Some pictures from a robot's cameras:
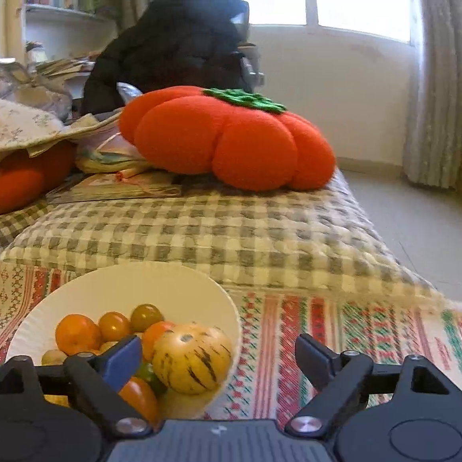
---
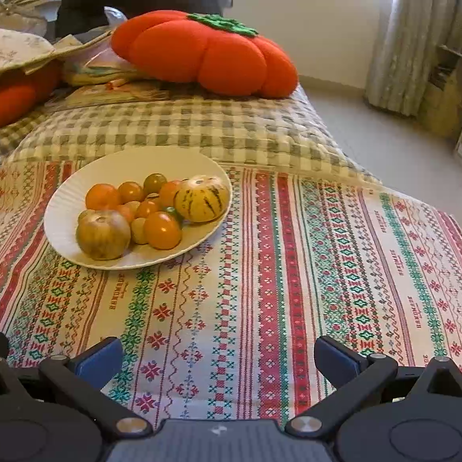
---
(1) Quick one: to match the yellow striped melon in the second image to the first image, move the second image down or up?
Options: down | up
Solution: down
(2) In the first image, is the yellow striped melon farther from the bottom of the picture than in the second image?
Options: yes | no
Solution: no
